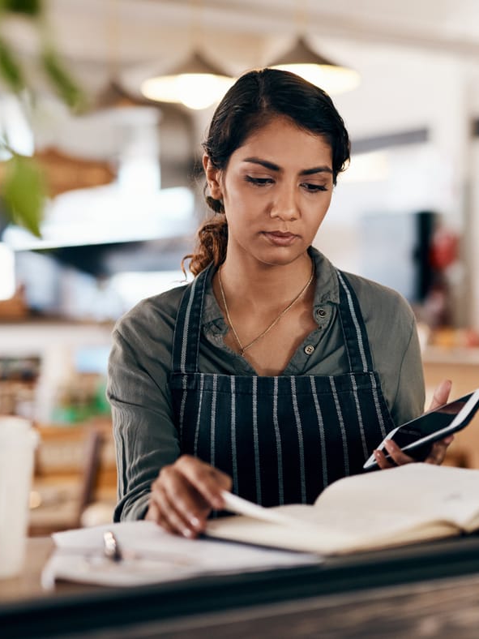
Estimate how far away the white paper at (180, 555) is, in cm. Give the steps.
Endpoints: (41, 583), (321, 558)
Real size ≈ 28.4 cm
Apparent size = sqrt((321 - 41)^2 + (583 - 558)^2) = 281 px
Focal length ≈ 1060 px
Distance from the camera = focal length * real size / apparent size = 1060 * 28.4 / 281 = 107.1 cm
